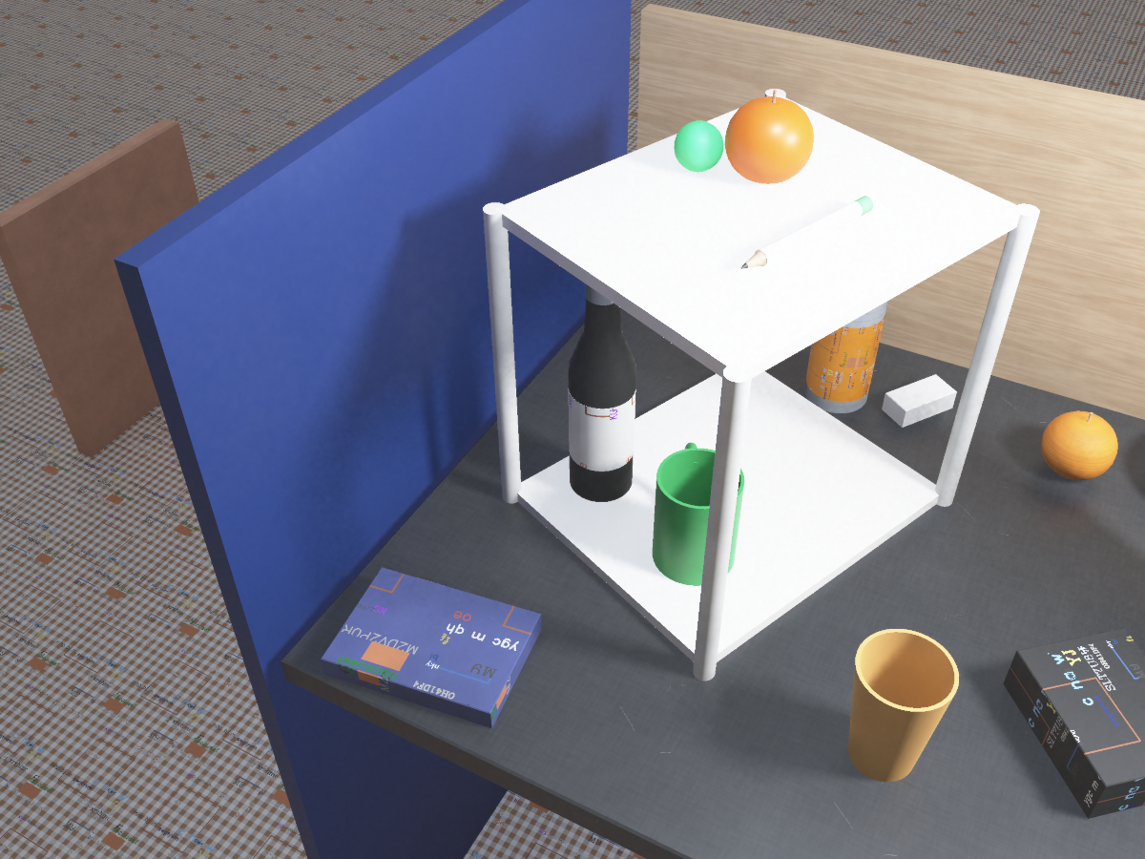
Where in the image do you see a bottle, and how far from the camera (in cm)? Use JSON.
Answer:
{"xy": [601, 405], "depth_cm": 99.2}

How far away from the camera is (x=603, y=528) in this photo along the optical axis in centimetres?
104.6

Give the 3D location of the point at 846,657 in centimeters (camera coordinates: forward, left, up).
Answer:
(95.0, -22.8, -18.9)

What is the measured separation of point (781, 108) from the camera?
0.872 meters

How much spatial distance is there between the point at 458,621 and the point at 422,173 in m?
0.371

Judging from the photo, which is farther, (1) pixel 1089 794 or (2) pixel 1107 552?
(2) pixel 1107 552

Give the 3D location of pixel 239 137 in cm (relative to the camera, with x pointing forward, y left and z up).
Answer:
(312.4, 91.0, 79.6)

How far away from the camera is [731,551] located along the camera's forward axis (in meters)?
0.985

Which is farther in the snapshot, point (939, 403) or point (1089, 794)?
point (939, 403)

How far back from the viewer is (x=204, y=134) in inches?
123.71

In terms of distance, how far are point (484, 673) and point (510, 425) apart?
8.92 inches

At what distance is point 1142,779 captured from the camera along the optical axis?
81.6cm

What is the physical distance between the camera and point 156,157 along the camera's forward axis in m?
2.072

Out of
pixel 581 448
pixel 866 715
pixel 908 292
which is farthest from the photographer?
pixel 908 292

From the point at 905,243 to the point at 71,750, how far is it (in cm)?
143.7

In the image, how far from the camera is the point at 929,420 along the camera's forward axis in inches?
46.13

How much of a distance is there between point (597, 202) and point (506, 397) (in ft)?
0.656

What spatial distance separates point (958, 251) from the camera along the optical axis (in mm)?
840
